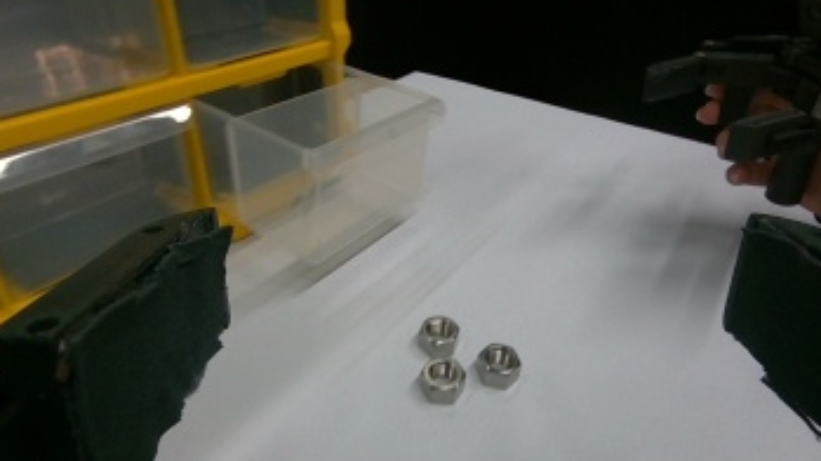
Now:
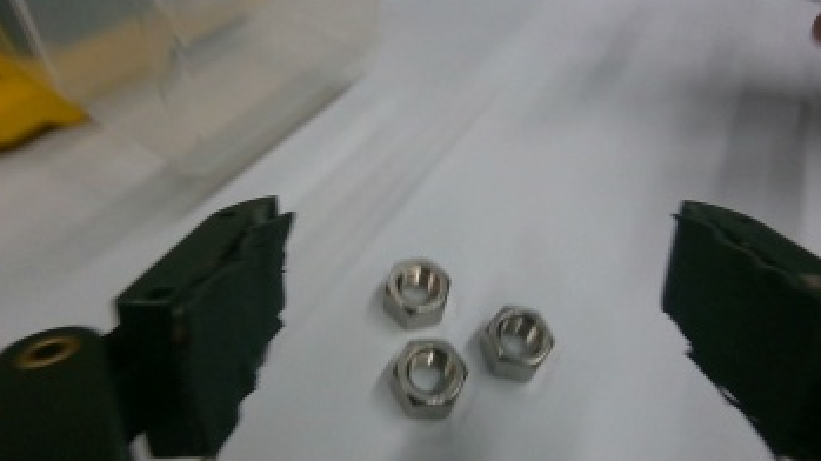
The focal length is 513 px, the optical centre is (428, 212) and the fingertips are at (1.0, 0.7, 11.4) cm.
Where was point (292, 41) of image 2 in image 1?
[369, 191]
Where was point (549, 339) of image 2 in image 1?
[517, 362]
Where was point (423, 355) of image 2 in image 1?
[439, 365]
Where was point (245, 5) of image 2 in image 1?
[348, 172]
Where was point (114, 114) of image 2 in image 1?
[269, 229]
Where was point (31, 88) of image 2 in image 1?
[223, 216]
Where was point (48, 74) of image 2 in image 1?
[237, 208]
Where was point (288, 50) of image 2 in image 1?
[365, 197]
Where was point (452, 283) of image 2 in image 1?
[461, 330]
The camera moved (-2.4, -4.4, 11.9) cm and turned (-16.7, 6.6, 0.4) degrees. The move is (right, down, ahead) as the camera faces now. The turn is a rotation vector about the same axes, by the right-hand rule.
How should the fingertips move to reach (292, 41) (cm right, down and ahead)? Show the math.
Match in image 1: (369, 191)
Lens distortion: small, but the point shifts too little to triangulate reliably
Estimated depth ≈ 19.1 cm
Right of the camera = (x - centre x) * depth / focal length = (292 - 428) * 19.1 / 513 = -5.1 cm
Down from the camera = (y - centre y) * depth / focal length = (41 - 212) * 19.1 / 513 = -6.4 cm
From the fingertips = (right, down, depth) - fingertips = (-5.1, -6.4, 19.1) - (1.0, 0.7, 11.4) = (-6.1, -7.1, 7.7) cm
Would the fingertips close on that exact spot? no
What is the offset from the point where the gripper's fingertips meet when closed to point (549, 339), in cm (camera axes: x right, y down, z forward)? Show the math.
Match in image 1: (517, 362)
Lens distortion: small
Without the rotation = (517, 362) rotated by (16.7, -6.6, -0.4) degrees = (455, 207)
Parallax in y = 207 - 339 = -132 px
Pixels from centre = 207 - 212 = -5 px
Depth = (focal length * move down - pixels from centre * move ahead) / parallax = (513 * (-4.4) - (-5) * 11.9) / (-132) = (-2257.2 - (-59.5)) / (-132) = -2197.7 / (-132) = 16.6 cm
Right of the camera = (x - centre x) * depth / focal length = (549 - 428) * 16.6 / 513 = 3.9 cm
Down from the camera = (y - centre y) * depth / focal length = (339 - 212) * 16.6 / 513 = 4.1 cm
From the fingertips = (right, down, depth) - fingertips = (3.9, 4.1, 16.6) - (1.0, 0.7, 11.4) = (2.9, 3.4, 5.2) cm
Would the fingertips close on that exact spot? no
